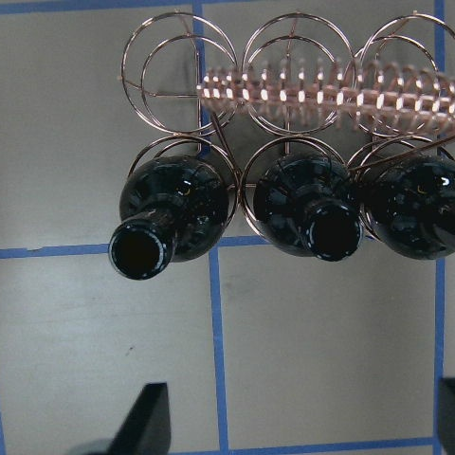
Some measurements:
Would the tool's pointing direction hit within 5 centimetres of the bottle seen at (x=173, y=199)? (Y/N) N
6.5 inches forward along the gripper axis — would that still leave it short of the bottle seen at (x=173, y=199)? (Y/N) N
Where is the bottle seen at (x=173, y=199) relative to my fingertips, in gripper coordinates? left 6.6 centimetres, then up 6.6 centimetres, then forward 9.9 centimetres
